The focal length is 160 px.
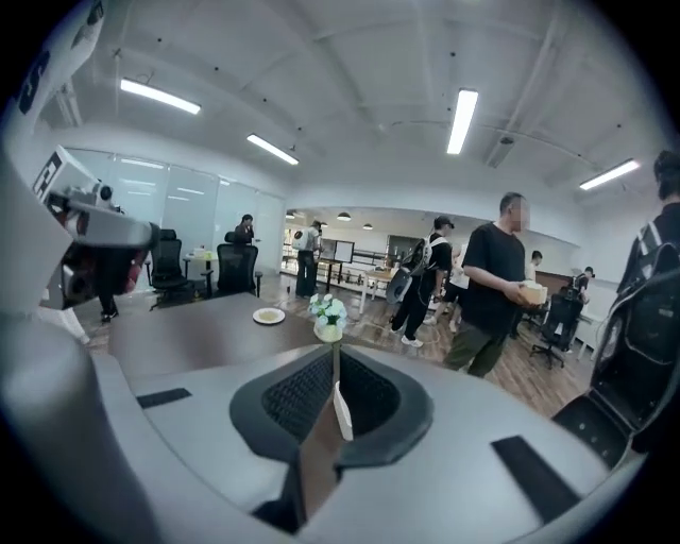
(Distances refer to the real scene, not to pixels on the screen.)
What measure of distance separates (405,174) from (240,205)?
150.58 inches

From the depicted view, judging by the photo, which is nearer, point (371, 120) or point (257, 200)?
point (371, 120)

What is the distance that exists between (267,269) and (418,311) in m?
4.029

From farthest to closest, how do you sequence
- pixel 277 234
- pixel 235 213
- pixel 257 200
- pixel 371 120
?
pixel 277 234 > pixel 257 200 > pixel 235 213 > pixel 371 120

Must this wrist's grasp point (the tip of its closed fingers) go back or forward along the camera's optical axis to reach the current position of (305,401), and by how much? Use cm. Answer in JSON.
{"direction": "back", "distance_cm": 4.2}

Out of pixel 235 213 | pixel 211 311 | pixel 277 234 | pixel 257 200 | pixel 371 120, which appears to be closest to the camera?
pixel 211 311

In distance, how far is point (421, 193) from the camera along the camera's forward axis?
3.040m

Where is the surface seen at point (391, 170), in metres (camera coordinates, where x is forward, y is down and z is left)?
(3.210, -2.232, -1.198)

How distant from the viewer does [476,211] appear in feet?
8.473

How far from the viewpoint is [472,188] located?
8.367 feet

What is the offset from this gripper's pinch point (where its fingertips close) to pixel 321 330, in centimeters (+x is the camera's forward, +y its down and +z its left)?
(51.6, 19.8, 6.2)

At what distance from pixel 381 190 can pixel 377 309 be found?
261.1 centimetres

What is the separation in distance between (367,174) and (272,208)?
267.3cm

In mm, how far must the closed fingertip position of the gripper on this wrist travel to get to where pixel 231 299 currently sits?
1003

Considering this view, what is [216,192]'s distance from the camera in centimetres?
270.8

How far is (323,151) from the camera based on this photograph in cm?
361.6

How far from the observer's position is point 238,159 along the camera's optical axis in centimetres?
291.2

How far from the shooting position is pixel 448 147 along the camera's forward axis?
5.522 feet

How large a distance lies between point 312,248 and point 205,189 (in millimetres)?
2564

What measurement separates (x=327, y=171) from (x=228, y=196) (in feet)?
8.294

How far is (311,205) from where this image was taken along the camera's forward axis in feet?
13.797

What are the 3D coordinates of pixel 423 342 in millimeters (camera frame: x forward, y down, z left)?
(1948, 1015, -1167)

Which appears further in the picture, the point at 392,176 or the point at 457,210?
the point at 392,176

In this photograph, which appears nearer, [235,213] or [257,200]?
[235,213]

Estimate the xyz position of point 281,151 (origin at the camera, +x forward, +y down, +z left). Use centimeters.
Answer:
(253.6, -221.8, 108.4)

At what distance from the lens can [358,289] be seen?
13.048 feet

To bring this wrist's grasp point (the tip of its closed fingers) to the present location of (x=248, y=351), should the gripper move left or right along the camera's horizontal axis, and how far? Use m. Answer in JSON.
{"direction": "left", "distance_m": 0.307}
